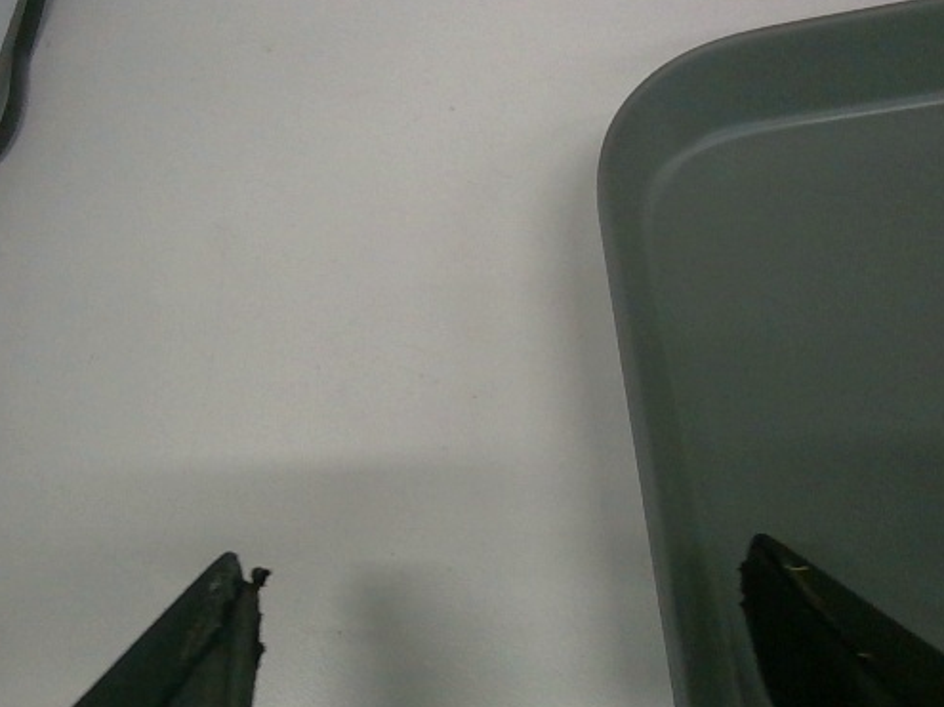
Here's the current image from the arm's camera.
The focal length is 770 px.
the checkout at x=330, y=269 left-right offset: 2.7 cm to the left
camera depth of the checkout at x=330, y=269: 16.4 cm
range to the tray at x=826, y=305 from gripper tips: 7.7 cm
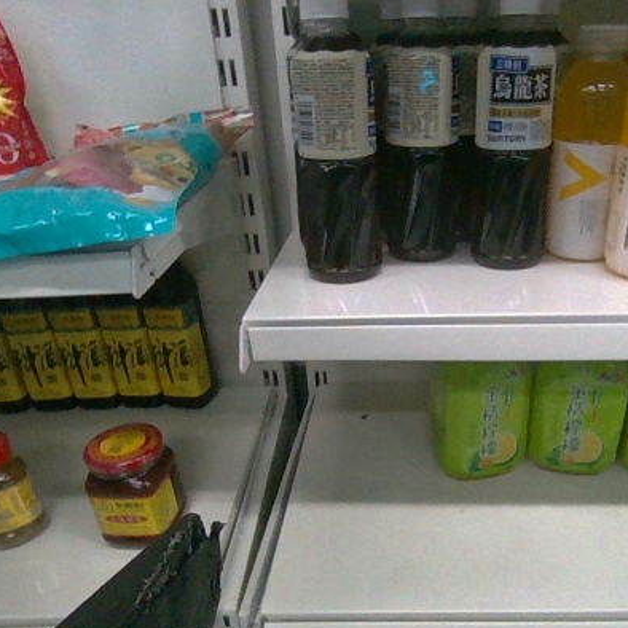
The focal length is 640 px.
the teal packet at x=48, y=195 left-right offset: 25.1 cm to the left
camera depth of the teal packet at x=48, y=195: 43.5 cm
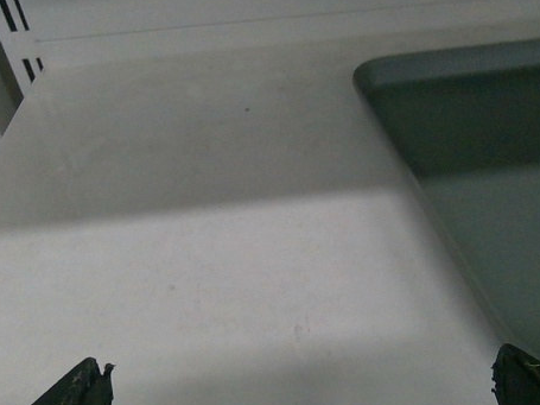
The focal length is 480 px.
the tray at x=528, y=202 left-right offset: 13.4 cm to the right
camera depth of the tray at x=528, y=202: 24.1 cm
